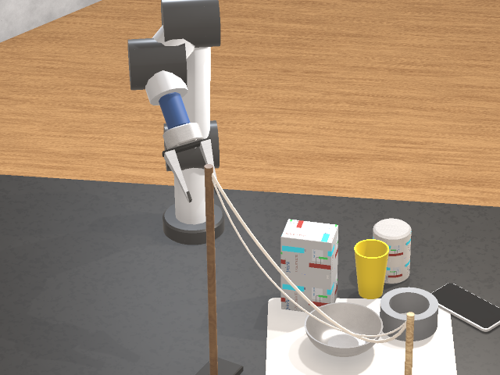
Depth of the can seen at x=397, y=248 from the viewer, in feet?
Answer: 12.0 feet
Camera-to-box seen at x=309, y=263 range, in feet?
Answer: 11.7 feet
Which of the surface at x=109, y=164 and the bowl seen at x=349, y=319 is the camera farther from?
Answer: The surface at x=109, y=164
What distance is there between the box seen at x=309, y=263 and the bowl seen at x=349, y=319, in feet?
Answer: 0.4 feet
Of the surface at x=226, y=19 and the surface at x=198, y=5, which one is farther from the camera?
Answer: The surface at x=226, y=19
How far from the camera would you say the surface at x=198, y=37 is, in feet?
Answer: 11.5 feet
